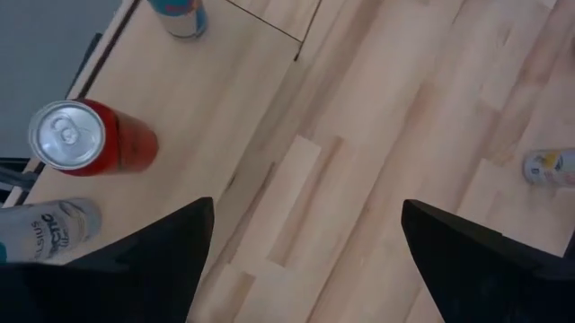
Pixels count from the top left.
[request] A person stands in front of the camera, facing it. Which of their hands, left or right, is farther from the red can @ (91,142)?
[reply] left
[request] As seen from the camera, a string stretched from the white can @ (49,232) to the gripper would run in which direction, left or right?
[reply] right
[request] Which side edge of the image is the red can @ (91,142) not close to, right or left?
[reply] right
